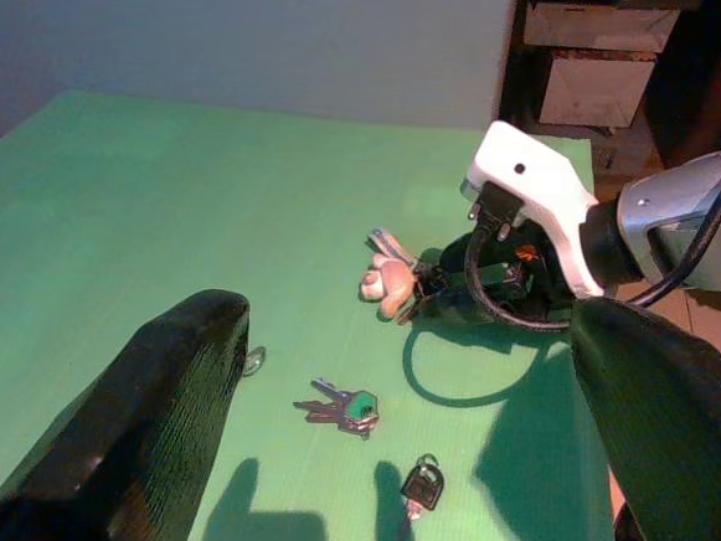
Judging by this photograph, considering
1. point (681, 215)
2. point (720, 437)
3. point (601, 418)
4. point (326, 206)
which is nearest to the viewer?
point (720, 437)

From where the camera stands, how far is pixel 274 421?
0.305 meters

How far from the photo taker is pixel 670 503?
0.070 metres

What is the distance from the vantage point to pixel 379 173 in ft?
1.529

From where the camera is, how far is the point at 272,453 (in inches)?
11.52

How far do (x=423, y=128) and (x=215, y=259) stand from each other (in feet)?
0.825

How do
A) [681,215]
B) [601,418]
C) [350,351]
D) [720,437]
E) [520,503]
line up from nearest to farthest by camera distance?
[720,437], [601,418], [681,215], [520,503], [350,351]

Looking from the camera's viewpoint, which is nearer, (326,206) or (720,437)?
(720,437)

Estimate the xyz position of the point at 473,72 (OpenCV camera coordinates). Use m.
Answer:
(0.105, -0.183, 0.466)

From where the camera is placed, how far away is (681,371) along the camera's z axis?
6.9 cm

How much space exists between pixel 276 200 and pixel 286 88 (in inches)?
5.83

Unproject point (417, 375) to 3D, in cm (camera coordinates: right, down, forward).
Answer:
(3.7, 6.7, 32.3)

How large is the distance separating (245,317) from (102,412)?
4.0 centimetres

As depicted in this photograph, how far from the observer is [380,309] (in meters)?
0.358

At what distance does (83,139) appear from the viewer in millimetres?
516

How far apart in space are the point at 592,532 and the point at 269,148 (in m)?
0.407

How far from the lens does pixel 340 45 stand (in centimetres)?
47.4

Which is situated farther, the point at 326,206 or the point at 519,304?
the point at 326,206

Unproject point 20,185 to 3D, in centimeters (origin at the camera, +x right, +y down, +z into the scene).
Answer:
(-31.3, -7.8, 46.8)

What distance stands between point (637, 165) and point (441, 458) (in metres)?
0.901

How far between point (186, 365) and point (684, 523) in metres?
0.071

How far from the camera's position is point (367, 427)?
30.0cm

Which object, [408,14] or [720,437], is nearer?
[720,437]
